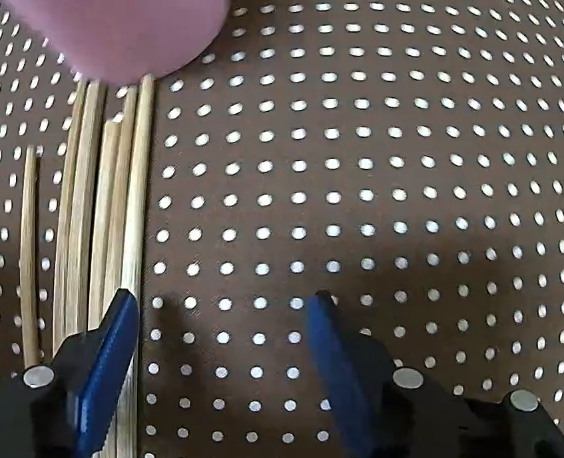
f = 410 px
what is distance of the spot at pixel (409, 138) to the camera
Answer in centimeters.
13.5 cm
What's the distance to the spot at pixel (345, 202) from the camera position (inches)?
5.2 in
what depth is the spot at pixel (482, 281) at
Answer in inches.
5.0 in
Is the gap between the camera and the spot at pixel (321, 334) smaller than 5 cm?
Nope
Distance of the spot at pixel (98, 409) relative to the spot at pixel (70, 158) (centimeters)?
9.5 cm
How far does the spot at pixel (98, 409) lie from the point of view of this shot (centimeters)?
7.3 cm
